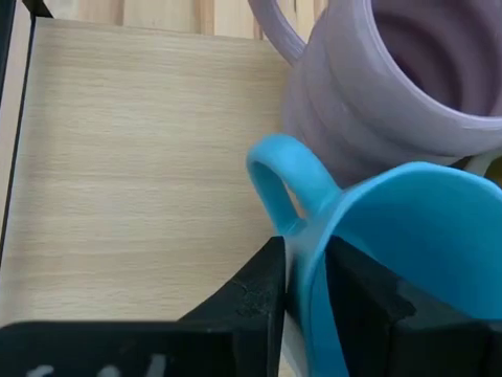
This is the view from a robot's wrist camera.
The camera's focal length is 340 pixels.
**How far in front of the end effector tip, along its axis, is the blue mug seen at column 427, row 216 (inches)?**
roughly 0.8 in

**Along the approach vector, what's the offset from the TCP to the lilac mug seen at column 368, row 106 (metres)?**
roughly 0.018 m

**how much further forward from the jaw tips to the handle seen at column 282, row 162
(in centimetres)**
roughly 1.4 cm

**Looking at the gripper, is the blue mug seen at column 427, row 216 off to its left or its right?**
right

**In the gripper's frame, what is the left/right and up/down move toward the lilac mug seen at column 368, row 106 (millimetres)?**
20 mm to the right; 42 mm up

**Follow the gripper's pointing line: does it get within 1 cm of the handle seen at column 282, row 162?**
no

